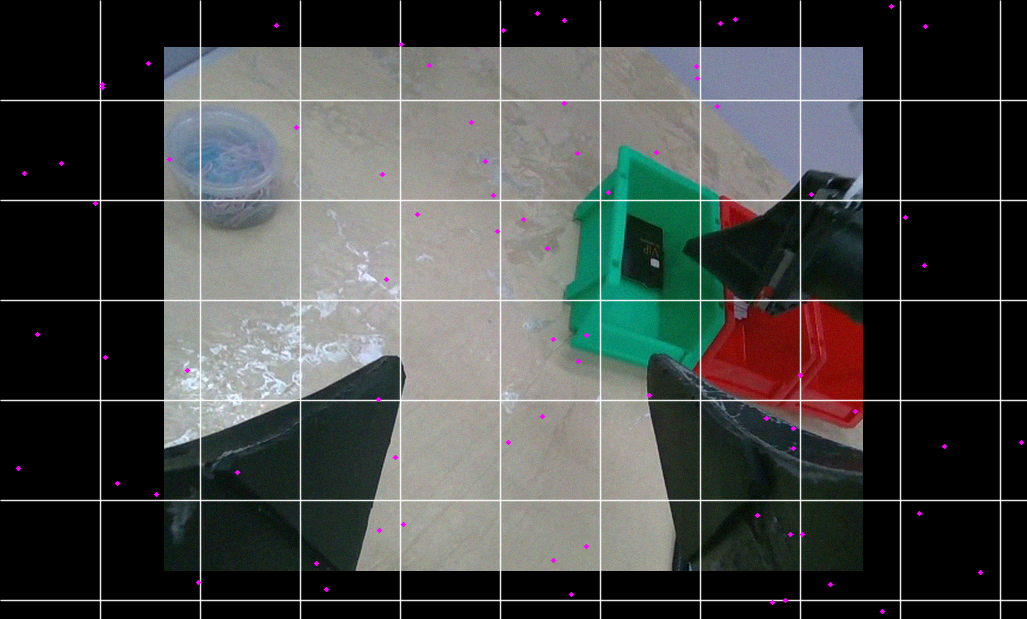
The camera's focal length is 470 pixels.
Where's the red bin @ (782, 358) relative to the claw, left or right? right
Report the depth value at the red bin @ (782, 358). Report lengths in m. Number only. 0.464
